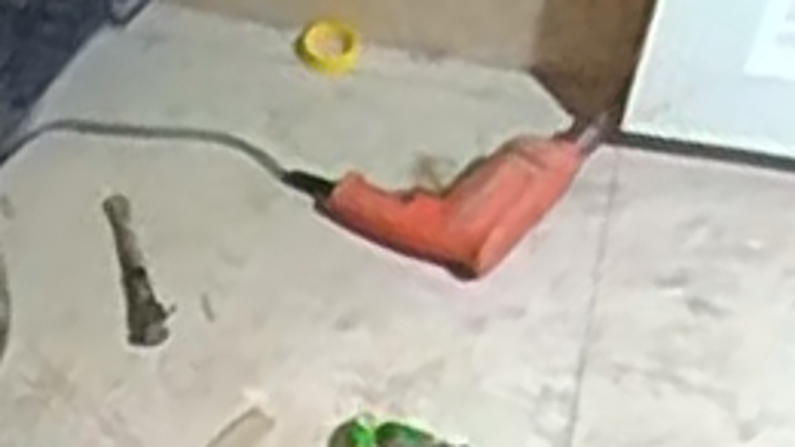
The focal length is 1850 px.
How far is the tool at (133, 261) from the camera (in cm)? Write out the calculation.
Edge pixels: (122, 194), (151, 348)
Physical size across the line of sight ≈ 14.3 cm
Size in the image = sqrt((151 - 122)^2 + (348 - 194)^2) = 157 px
Distance from the camera = focal length * physical size / size in the image = 1850 * 14.3 / 157 = 168.5 cm
